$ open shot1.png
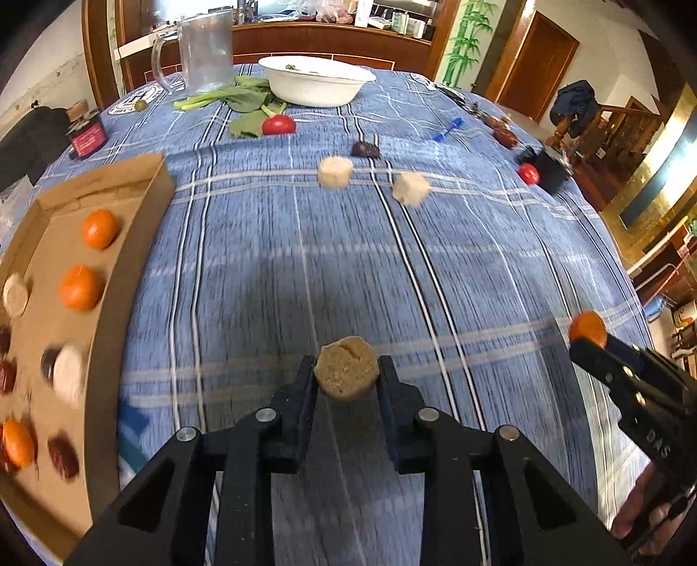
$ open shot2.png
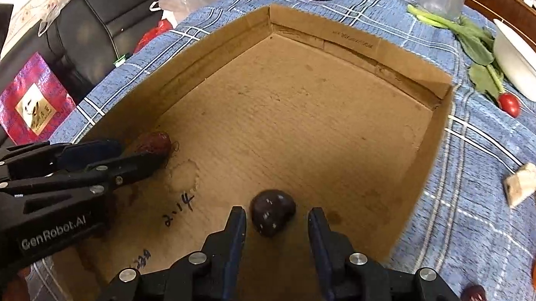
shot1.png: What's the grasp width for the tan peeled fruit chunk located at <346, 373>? about 2.5 cm
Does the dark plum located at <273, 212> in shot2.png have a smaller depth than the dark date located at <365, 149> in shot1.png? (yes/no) yes
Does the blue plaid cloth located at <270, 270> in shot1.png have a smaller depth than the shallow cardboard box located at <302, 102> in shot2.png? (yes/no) yes
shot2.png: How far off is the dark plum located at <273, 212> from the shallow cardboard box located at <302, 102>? about 10.0 cm
